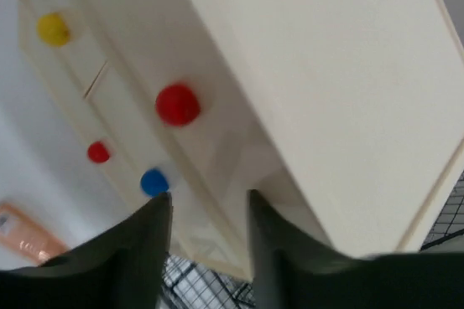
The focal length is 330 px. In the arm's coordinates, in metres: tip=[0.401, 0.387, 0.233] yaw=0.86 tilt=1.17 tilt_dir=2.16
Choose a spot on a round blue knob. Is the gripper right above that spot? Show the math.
Round blue knob: pixel (154, 183)
Spot straight below the gripper: (105, 213)
Offset right in the picture ≈ 0.001 m
Offset up in the picture ≈ 0.014 m
Picture right, in the arm's axes = (cos(yaw), sin(yaw)) = (cos(0.86), sin(0.86)) = (0.652, 0.758)
Picture up, in the arm's axes = (-sin(yaw), cos(yaw)) = (-0.758, 0.652)
Move = offset right × picture right + offset up × picture up = 0.001 × (0.652, 0.758) + 0.014 × (-0.758, 0.652) = (-0.010, 0.010) m
Target = tip + move = (0.401, 0.387) + (-0.010, 0.010) = (0.391, 0.397) m
Length of the move = √((-0.010)² + 0.010²) = 0.014 m
Lined up (within 0.02 m)? 0.014 < 0.02, so yes
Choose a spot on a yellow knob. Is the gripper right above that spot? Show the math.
Yellow knob: pixel (54, 31)
Spot straight below the gripper: (105, 213)
Offset right in the picture ≈ -0.066 m
Offset up in the picture ≈ 0.097 m
Picture right, in the arm's axes = (cos(yaw), sin(yaw)) = (cos(0.86), sin(0.86)) = (0.652, 0.758)
Picture up, in the arm's axes = (-sin(yaw), cos(yaw)) = (-0.758, 0.652)
Move = offset right × picture right + offset up × picture up = -0.066 × (0.652, 0.758) + 0.097 × (-0.758, 0.652) = (-0.117, 0.013) m
Target = tip + move = (0.401, 0.387) + (-0.117, 0.013) = (0.284, 0.400) m
Length of the move = √((-0.117)² + 0.013²) = 0.118 m
Lined up (within 0.02 m)? 0.118 ≥ 0.02, so no
